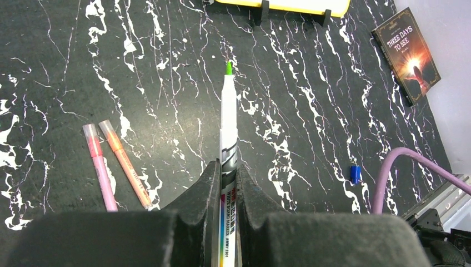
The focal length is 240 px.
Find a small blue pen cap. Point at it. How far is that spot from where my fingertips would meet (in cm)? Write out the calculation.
Where the fingertips would meet: pixel (228, 166), depth ≈ 14.9 cm
Small blue pen cap: pixel (355, 169), depth ≈ 45.9 cm
Forward = object depth - fingertip depth = 45.9 - 14.9 = 31.0 cm
Right of the fingertips ≈ 24.1 cm
Down from the fingertips ≈ 4.7 cm
Distance = sqrt(forward^2 + right^2 + down^2) = sqrt(31.0^2 + 24.1^2 + 4.7^2) = 39.5 cm
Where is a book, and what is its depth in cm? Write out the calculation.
Pixel: (397, 36)
Edges: (389, 18), (427, 91)
Size in the image = sqrt((427 - 389)^2 + (91 - 18)^2) = 82 px
True size ≈ 20.6 cm
Distance = focal length * true size / size in the image = 240 * 20.6 / 82 = 60.3 cm
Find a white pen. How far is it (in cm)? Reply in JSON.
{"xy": [228, 132], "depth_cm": 12.9}
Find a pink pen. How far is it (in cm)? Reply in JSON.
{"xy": [89, 128], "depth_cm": 27.9}
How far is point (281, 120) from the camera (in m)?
0.412
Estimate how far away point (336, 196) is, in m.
0.441
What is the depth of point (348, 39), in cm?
51.8
